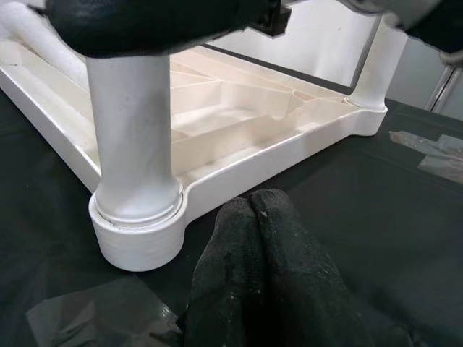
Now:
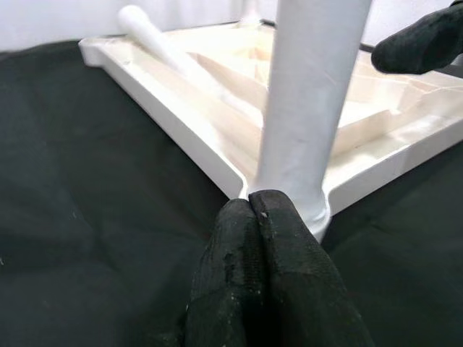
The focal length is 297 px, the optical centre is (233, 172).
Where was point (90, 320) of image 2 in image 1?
out of view
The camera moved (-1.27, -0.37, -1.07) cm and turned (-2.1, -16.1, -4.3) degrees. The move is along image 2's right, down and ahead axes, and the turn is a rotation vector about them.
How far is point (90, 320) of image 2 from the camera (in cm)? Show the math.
In image 1: out of view, so can't triangulate
Depth ≈ 14.1 cm
